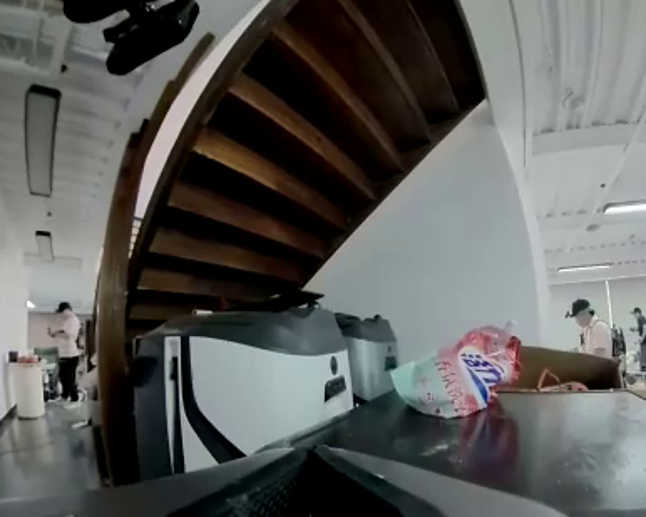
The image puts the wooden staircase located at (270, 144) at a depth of 137 cm.
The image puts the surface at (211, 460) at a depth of 45 cm.
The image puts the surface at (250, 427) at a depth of 47 cm.
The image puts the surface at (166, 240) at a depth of 135 cm.
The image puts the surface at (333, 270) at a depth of 213 cm.
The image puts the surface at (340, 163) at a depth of 163 cm.
